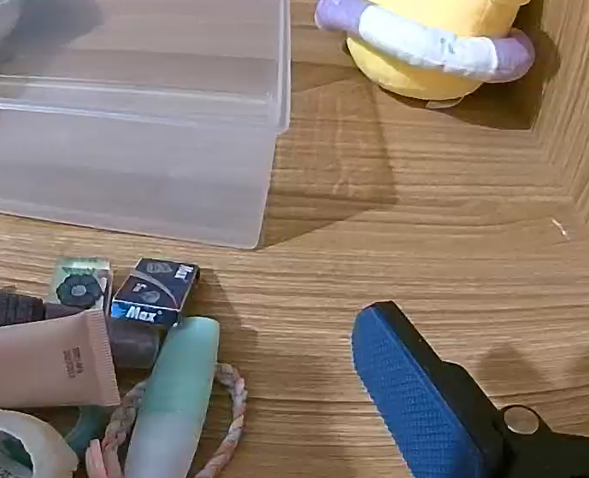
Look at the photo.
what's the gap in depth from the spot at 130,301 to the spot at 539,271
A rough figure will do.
66 mm

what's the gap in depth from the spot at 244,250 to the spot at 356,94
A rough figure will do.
126 mm

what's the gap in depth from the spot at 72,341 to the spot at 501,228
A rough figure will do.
137 mm

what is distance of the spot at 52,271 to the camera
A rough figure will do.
232 mm

